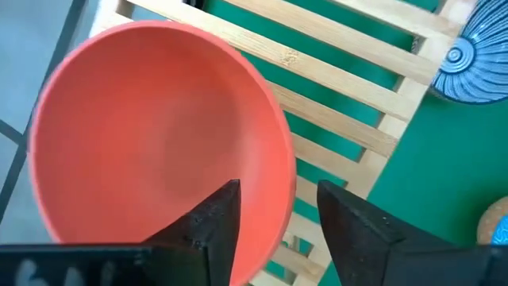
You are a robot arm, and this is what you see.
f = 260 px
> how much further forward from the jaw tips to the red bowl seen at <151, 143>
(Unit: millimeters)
71 mm
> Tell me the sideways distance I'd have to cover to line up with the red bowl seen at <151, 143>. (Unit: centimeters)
left by 8.3 cm
